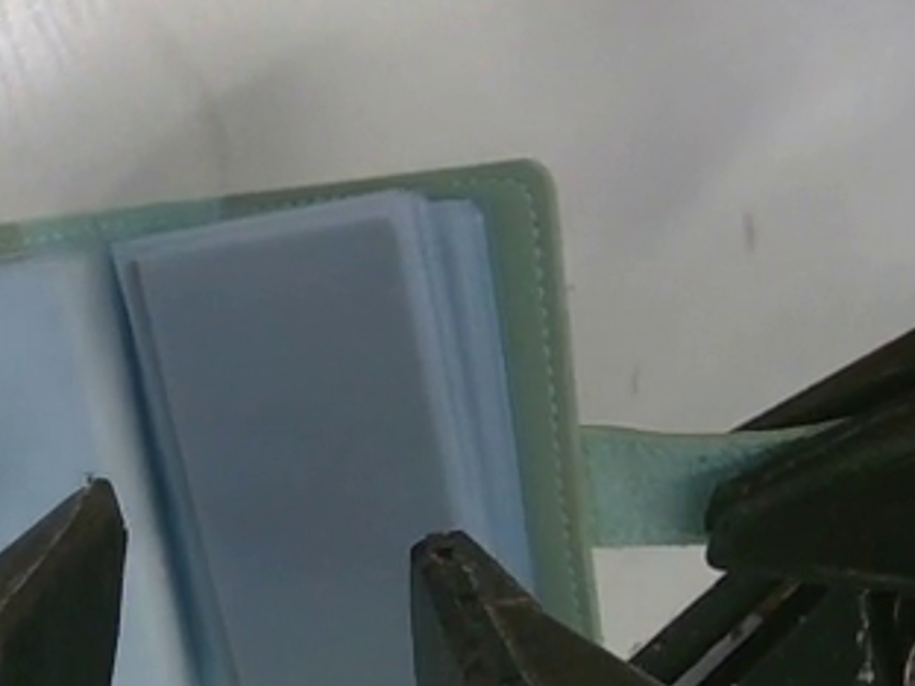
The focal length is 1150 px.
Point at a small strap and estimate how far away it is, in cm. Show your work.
Location: (649, 476)
Edge pixels: (700, 435), (700, 543)
Span in the image = 543 - 435 = 108 px
Real span ≈ 1.6 cm
Depth = focal length × real span / span in the image = 1150 × 1.6 / 108 = 17.0 cm
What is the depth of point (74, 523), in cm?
13.7
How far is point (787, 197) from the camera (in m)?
0.33
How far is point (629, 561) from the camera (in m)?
0.30
